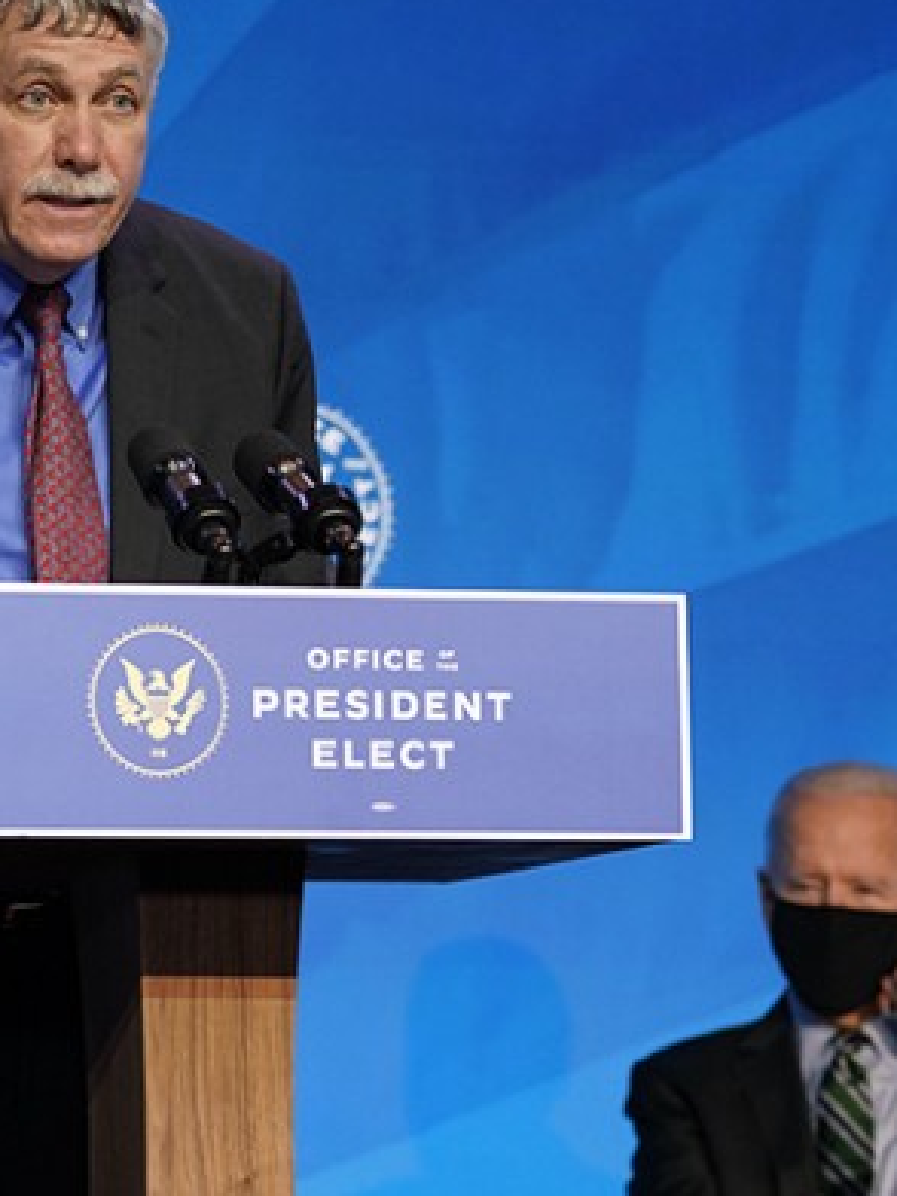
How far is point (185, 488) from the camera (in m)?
4.504
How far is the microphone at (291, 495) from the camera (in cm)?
452.0
